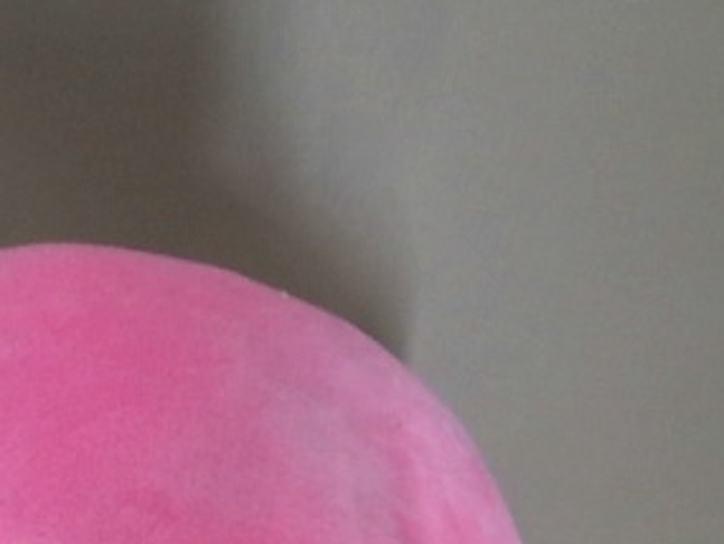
the surface at (x=537, y=156) range from camera	38 cm.
farther target (the surface at (x=346, y=476), the surface at (x=453, y=250))	The surface at (x=453, y=250).
spatial distance the surface at (x=346, y=476) to the surface at (x=295, y=453)	1 cm.
farther of the surface at (x=588, y=306) and the surface at (x=295, y=453)	The surface at (x=588, y=306).
depth to the surface at (x=54, y=52)	35 cm.
the surface at (x=384, y=24) z distance from camera	37 cm.
distance the surface at (x=537, y=156) to the surface at (x=384, y=24)	7 cm.
